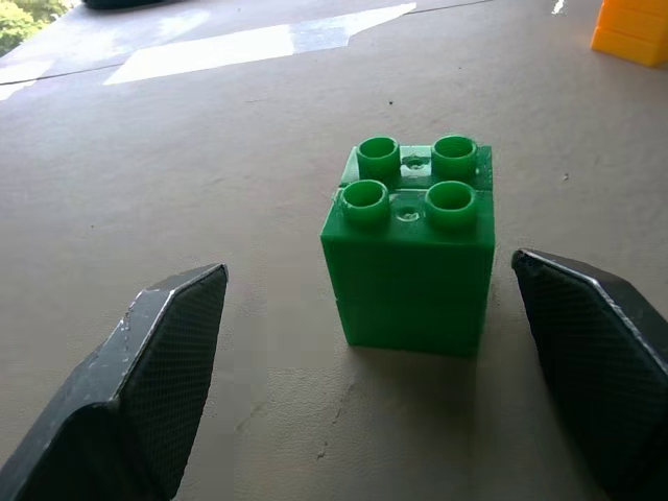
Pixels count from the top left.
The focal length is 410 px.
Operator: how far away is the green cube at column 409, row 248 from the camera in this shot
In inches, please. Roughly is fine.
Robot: Close to 3 inches.
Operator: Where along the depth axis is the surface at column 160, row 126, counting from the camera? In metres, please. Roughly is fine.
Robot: 0.21 metres or so.
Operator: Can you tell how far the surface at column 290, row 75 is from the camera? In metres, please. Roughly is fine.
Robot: The depth is 0.22 metres.
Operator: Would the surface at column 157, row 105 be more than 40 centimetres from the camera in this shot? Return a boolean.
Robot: False
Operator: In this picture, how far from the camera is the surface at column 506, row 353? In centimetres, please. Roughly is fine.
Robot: I'd estimate 9 centimetres.
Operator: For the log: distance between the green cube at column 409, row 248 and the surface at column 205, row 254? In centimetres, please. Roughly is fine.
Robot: I'd say 8 centimetres.
